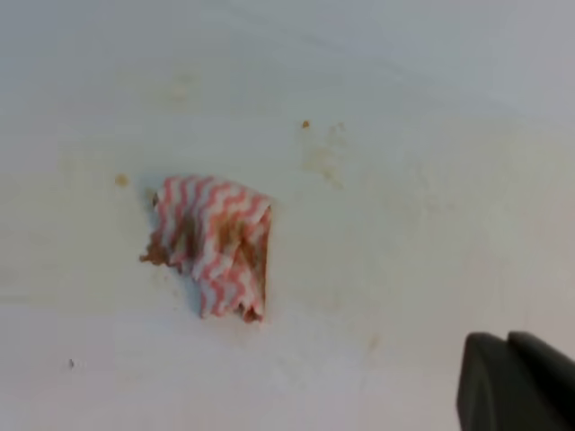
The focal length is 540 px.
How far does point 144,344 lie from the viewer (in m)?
0.34

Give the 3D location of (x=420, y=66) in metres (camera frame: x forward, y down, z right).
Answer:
(0.542, -0.162, 0.141)

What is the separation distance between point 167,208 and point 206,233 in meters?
0.05

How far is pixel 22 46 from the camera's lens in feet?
1.64

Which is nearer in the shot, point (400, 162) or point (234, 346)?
point (234, 346)

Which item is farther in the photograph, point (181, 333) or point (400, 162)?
point (400, 162)

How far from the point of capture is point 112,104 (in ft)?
1.54

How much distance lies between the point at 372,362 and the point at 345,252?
86 millimetres

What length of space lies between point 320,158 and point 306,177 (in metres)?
0.03

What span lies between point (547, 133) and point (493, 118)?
5.1 cm

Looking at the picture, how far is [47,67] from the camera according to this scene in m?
0.48

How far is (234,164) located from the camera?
0.44 m

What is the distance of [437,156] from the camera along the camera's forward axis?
47.9 cm

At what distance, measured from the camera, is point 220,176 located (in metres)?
0.43

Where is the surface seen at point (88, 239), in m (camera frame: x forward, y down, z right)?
(0.384, 0.005, -0.132)

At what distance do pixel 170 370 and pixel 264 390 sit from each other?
5.9cm

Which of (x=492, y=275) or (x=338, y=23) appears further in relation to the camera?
(x=338, y=23)

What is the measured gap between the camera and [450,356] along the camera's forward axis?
0.37 m

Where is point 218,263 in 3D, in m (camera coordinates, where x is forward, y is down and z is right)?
(0.355, 0.021, -0.038)

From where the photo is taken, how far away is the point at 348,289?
1.268 ft

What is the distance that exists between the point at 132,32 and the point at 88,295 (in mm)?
289
